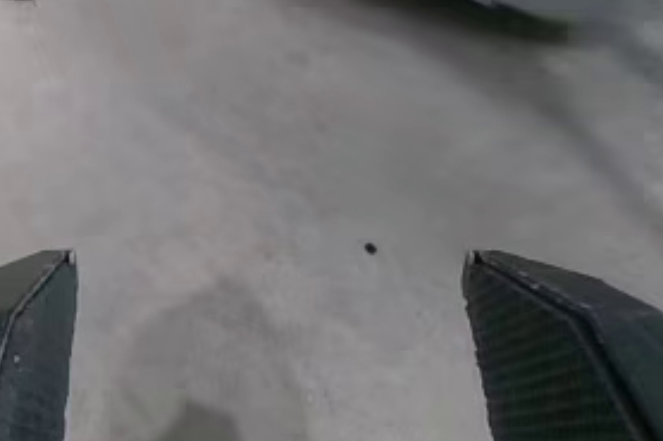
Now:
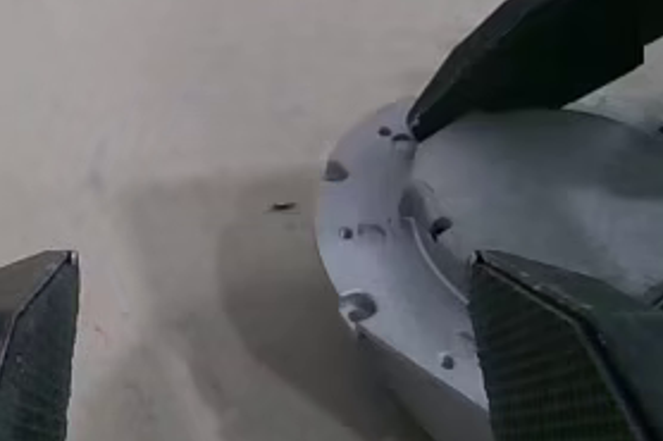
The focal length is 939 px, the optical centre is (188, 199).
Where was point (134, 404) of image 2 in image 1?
out of view
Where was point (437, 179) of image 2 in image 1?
moved
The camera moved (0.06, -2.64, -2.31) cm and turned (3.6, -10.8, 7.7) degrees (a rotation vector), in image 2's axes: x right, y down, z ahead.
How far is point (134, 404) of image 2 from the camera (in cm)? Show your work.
Same point in image 1: out of view, so can't triangulate
Estimated depth: about 17.1 cm
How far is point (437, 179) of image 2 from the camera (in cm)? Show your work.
Same point in image 1: it moved, so can't triangulate
Estimated depth: about 17.4 cm
